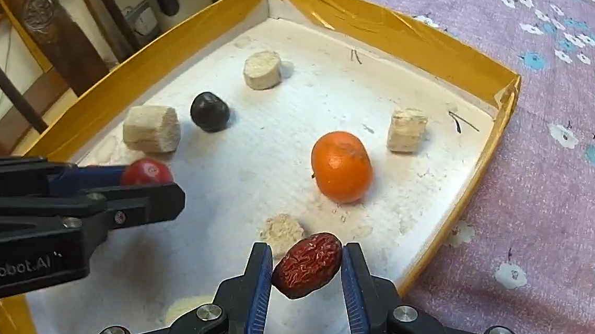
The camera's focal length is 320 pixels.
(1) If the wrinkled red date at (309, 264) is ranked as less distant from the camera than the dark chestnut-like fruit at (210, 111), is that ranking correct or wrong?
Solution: correct
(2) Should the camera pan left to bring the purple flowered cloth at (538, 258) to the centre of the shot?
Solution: no
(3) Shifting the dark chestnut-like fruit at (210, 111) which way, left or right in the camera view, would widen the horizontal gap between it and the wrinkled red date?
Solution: left
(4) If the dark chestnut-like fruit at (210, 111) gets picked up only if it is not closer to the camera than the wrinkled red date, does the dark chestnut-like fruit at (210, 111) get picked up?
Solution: yes
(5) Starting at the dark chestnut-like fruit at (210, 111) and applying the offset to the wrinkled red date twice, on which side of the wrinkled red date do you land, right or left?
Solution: right
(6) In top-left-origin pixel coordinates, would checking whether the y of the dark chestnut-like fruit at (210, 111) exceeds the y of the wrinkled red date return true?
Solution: no
